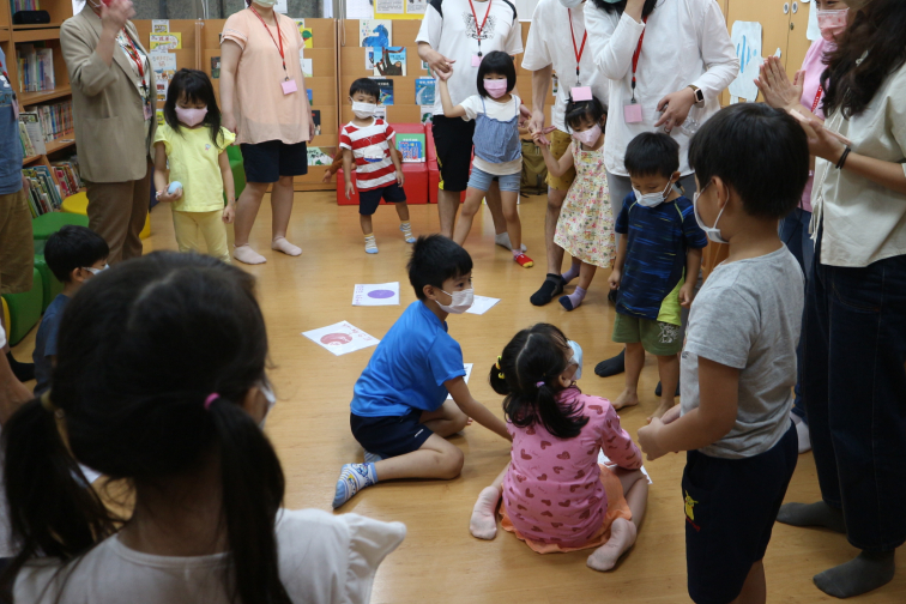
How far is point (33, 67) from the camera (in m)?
4.996
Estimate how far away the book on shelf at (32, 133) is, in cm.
456.2
